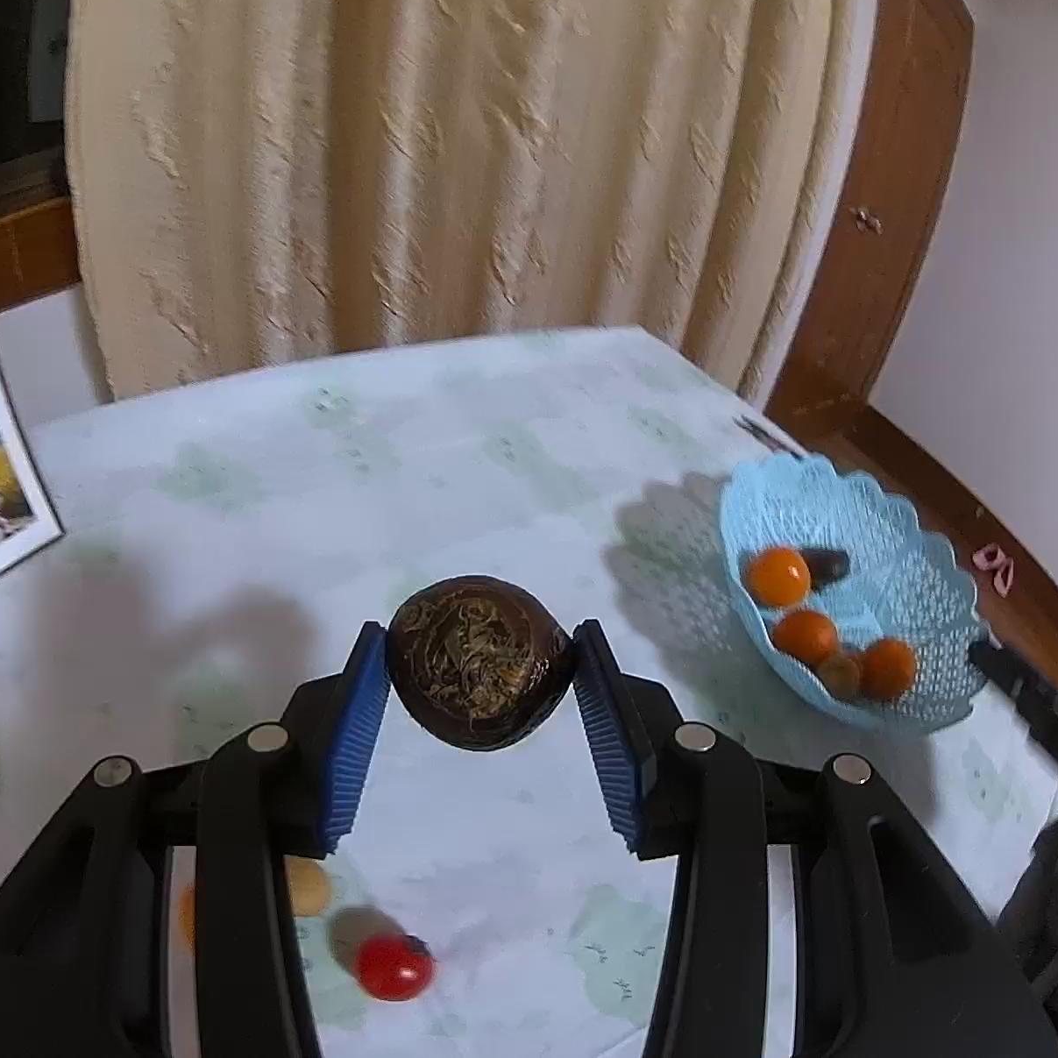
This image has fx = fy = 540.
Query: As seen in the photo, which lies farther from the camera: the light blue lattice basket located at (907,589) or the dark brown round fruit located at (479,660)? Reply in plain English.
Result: As for the light blue lattice basket located at (907,589) and the dark brown round fruit located at (479,660), the farther away is the light blue lattice basket.
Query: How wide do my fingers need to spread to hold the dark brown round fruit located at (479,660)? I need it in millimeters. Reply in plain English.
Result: Measured across, the dark brown round fruit located at (479,660) comes to 38 mm.
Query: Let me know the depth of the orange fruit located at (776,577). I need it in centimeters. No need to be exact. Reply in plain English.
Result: The estimated depth of the orange fruit located at (776,577) from the camera is 28 cm.
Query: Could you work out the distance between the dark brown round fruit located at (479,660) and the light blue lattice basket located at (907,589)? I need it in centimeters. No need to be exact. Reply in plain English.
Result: The real-world distance between the dark brown round fruit located at (479,660) and the light blue lattice basket located at (907,589) is approximately 36 cm.
